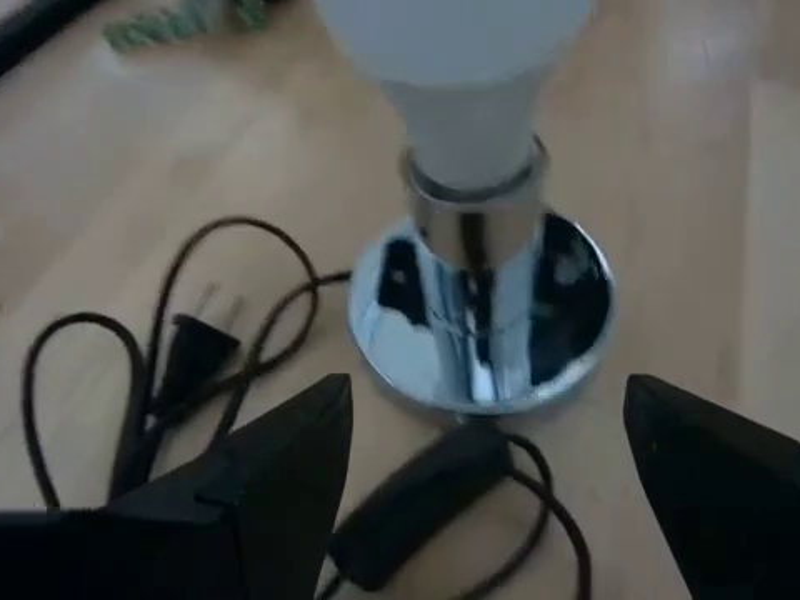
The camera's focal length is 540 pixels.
> In the wrist view, how should the gripper be shifted to sit in line with the white lightbulb at (460, 55)? A rough figure will do.
left: 1 centimeter, then up: 6 centimeters
